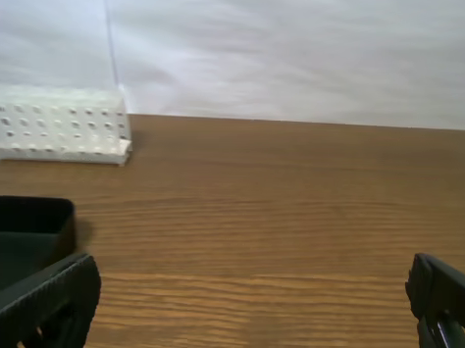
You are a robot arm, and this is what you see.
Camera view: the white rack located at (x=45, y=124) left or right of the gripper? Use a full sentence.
With the gripper as reference, the white rack located at (x=45, y=124) sits to the left.
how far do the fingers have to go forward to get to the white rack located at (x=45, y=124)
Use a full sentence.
The white rack located at (x=45, y=124) lies ahead of the gripper tips, along the gripper axis, by 32.8 cm.
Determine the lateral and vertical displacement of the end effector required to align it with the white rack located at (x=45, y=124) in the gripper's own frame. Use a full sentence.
In the end effector's frame, pointing the fingers straight at the white rack located at (x=45, y=124) calls for a shift of 28.2 cm left and 6.8 cm down.
